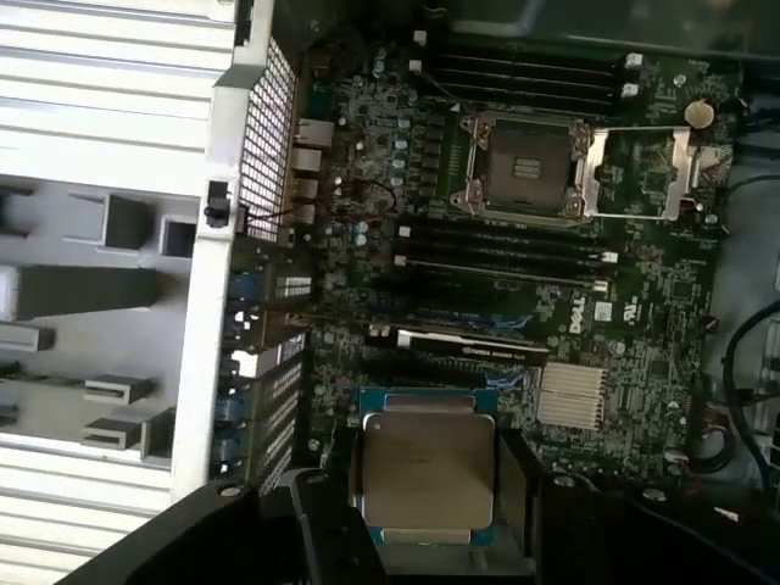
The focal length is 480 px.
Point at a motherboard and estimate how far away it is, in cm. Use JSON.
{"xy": [516, 230], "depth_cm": 34.7}
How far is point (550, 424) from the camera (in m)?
0.355
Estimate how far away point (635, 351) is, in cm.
35.1
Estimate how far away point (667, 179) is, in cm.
34.4
